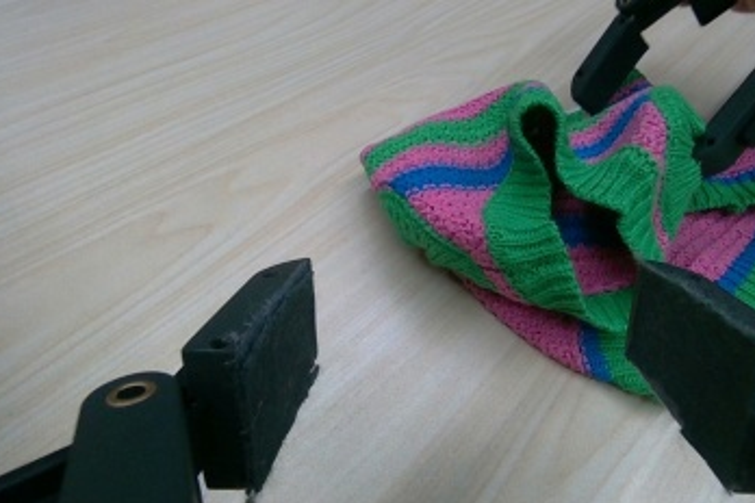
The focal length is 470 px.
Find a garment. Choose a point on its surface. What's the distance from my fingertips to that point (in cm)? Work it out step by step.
Where the fingertips would meet: pixel (472, 291), depth ≈ 11.4 cm
Garment: pixel (539, 194), depth ≈ 16.6 cm
Forward = object depth − fingertip depth = 16.6 − 11.4 = 5.2 cm
Right of the fingertips ≈ 2.8 cm
Down from the fingertips ≈ -3.1 cm
Distance = √(forward² + right² + down²) = √(5.2² + 2.8² + (-3.1)²) = 6.7 cm
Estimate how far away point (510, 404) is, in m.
0.16
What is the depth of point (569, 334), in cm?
17.2
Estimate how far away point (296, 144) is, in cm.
24.1
